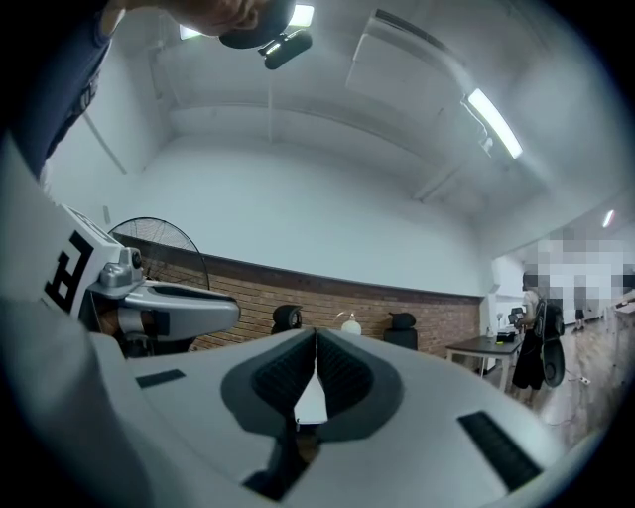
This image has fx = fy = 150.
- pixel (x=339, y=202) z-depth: 61.5 inches
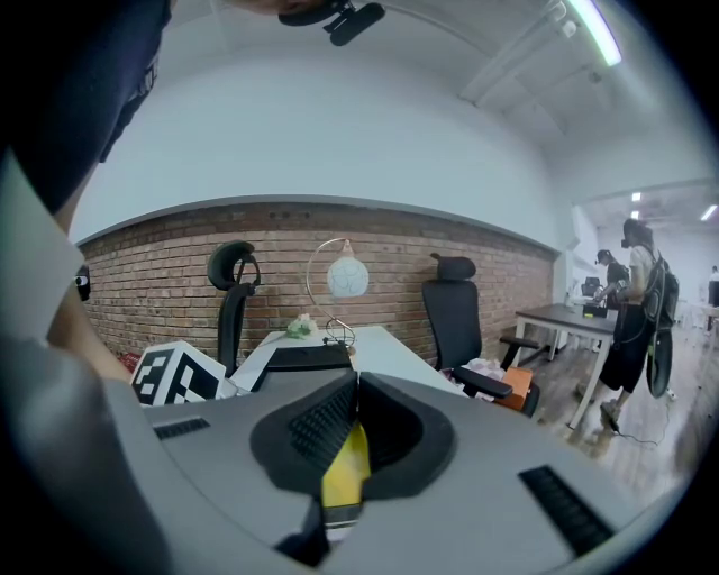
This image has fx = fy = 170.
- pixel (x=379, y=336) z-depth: 32.2 inches
